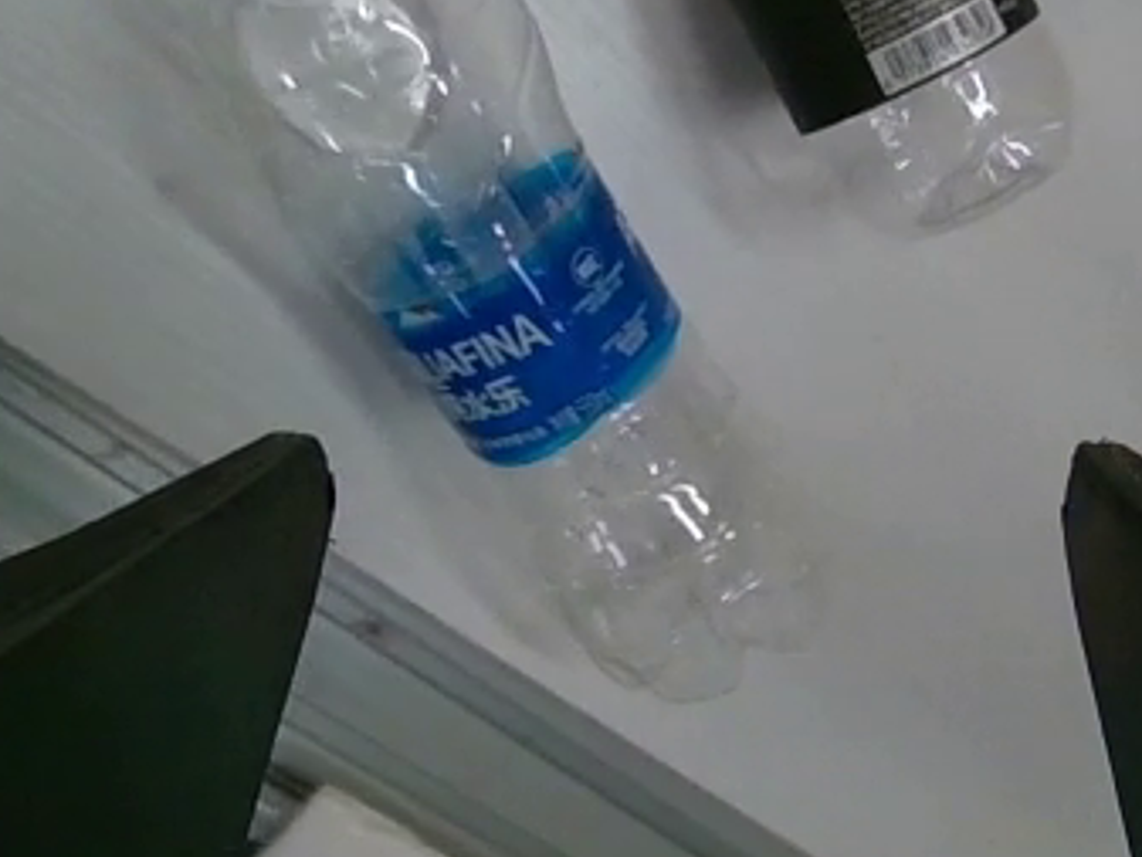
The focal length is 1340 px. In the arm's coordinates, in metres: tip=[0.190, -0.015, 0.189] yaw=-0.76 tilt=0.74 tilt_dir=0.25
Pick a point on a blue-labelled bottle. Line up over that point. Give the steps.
Blue-labelled bottle: pixel (367, 35)
Where the gripper would land: (430, 243)
Offset right in the image ≈ -0.005 m
Offset up in the image ≈ 0.039 m
Image right, in the arm's axes = (cos(yaw), sin(yaw)) = (cos(-0.76), sin(-0.76)) = (0.725, -0.689)
Image up, in the arm's axes = (-sin(yaw), cos(yaw)) = (0.689, 0.725)
Move = offset right × image right + offset up × image up = -0.005 × (0.725, -0.689) + 0.039 × (0.689, 0.725) = (0.023, 0.032) m
Target = tip + move = (0.190, -0.015) + (0.023, 0.032) = (0.213, 0.017) m
Distance to move = √(0.023² + 0.032²) = 0.039 m
Lined up before moving (within 0.02 m)? 0.039 ≥ 0.02, so no
